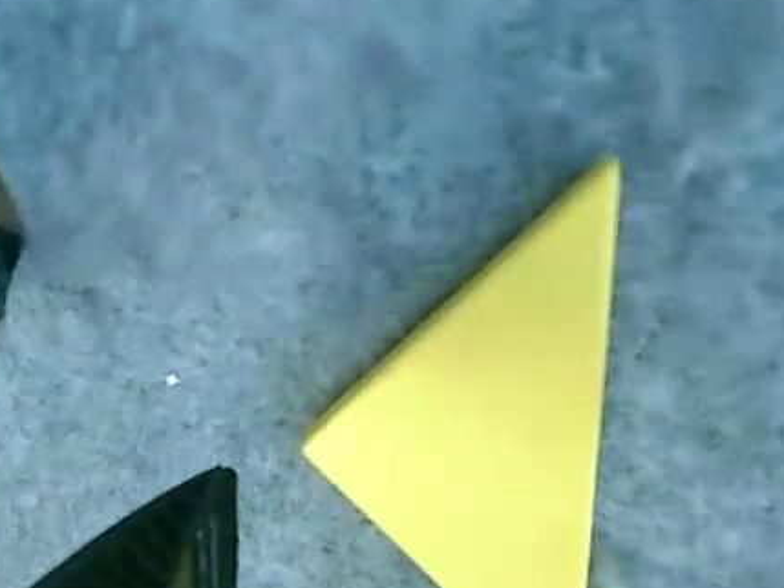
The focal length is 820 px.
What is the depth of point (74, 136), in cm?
13.7
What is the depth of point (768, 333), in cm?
12.5
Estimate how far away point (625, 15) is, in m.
0.116
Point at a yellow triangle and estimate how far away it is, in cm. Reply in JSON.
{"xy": [465, 446], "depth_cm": 13.8}
